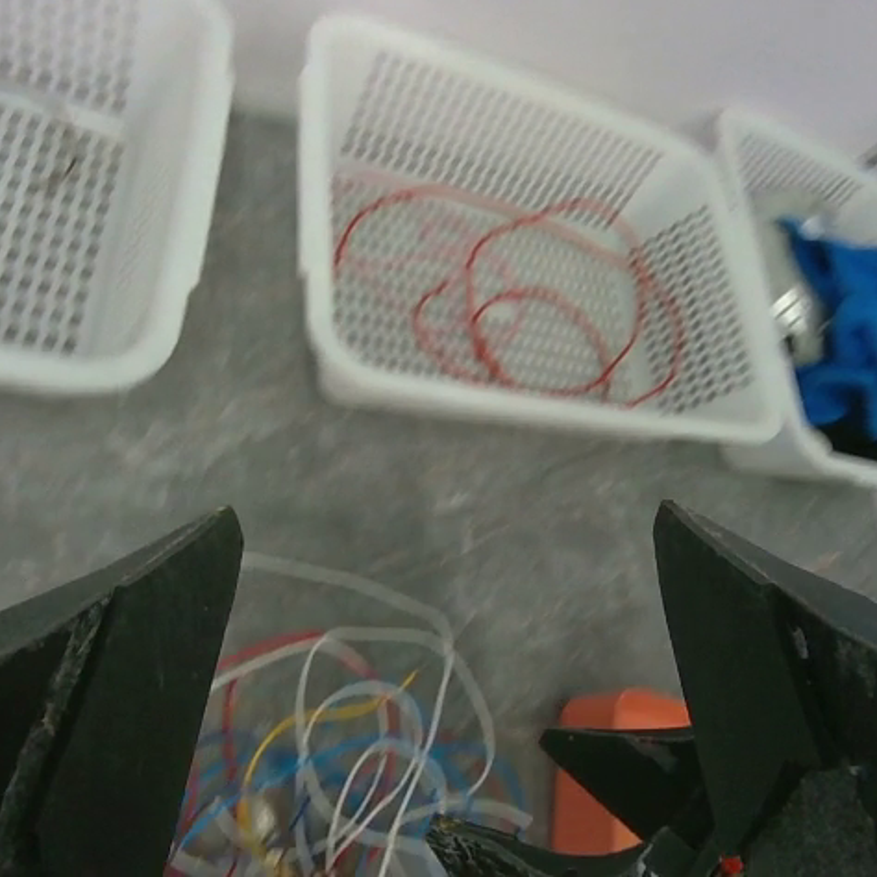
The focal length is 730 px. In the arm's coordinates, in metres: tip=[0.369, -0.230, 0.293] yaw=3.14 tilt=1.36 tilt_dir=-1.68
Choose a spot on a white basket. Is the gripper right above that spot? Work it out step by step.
White basket: pixel (47, 284)
Going straight down, the gripper lands at: (204, 686)
Gap right in the picture ≈ -0.118 m
Gap up in the picture ≈ 0.207 m
Picture right, in the arm's axes = (cos(yaw), sin(yaw)) = (cos(3.14), sin(3.14)) = (-1.000, 0.002)
Picture up, in the arm's axes = (-sin(yaw), cos(yaw)) = (-0.002, -1.000)
Move = gap right * picture right + gap up * picture up = -0.118 * (-1.000, 0.002) + 0.207 * (-0.002, -1.000) = (0.118, -0.207) m
Target = tip + move = (0.369, -0.230) + (0.118, -0.207) = (0.487, -0.437) m
Distance to move = sqrt(0.118^2 + (-0.207)^2) = 0.238 m
Lined up (within 0.02 m)? 0.238 >= 0.02, so no
